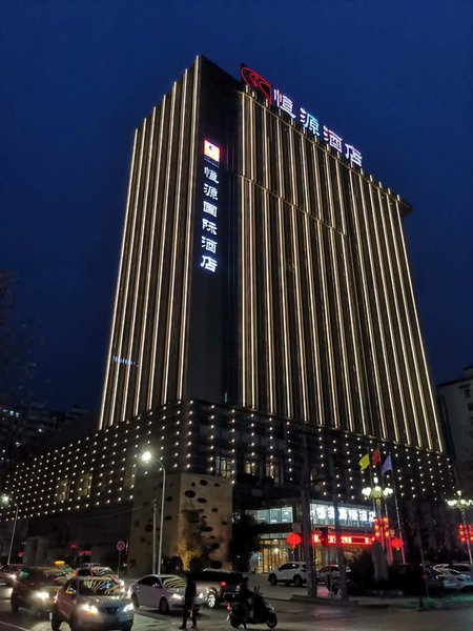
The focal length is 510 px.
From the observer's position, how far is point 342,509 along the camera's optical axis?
64438 mm

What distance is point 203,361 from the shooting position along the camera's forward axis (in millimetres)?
67250

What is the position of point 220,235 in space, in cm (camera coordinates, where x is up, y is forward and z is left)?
(1187, 7562, 240)

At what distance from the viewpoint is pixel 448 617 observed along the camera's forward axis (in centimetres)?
2138

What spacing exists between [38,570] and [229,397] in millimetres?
46732

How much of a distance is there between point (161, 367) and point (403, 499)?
42.8m

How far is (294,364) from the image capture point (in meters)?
76.7

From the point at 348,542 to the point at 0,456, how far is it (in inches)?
1640

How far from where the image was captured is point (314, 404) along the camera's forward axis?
252ft

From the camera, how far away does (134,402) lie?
7325 cm

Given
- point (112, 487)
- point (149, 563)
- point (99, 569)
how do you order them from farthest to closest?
point (112, 487), point (149, 563), point (99, 569)

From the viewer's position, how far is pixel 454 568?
43.8m

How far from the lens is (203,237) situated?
72.6 metres

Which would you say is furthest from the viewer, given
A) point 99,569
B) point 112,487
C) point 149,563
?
point 112,487

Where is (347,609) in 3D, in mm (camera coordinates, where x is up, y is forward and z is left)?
(-14444, 25188, -5452)

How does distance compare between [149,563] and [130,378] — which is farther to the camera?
[130,378]

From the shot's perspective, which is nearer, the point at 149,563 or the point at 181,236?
the point at 149,563

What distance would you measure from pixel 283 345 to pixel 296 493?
21.0 m

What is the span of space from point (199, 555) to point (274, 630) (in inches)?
1495

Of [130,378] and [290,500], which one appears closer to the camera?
[290,500]

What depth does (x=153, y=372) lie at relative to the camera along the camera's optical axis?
71000mm

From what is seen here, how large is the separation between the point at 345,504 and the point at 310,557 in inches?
1553

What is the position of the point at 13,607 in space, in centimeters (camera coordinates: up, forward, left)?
(-1255, 2205, 961)
